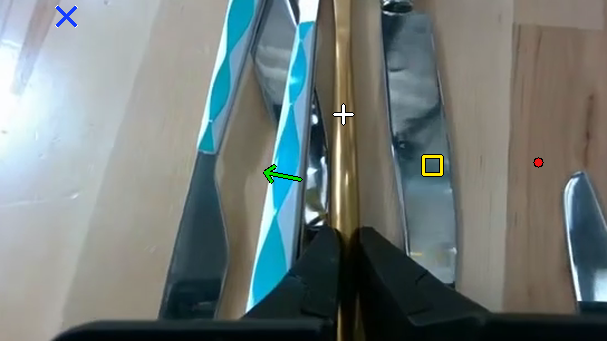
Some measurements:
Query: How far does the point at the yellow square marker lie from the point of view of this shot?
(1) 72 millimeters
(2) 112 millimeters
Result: 2
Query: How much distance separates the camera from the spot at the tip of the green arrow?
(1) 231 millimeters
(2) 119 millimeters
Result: 2
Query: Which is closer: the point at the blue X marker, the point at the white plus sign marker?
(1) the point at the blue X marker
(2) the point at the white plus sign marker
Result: 2
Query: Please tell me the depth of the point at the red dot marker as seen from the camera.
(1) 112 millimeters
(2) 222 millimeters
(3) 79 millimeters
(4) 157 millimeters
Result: 1
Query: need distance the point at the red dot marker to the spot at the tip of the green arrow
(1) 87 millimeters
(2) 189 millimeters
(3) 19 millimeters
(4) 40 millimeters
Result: 1
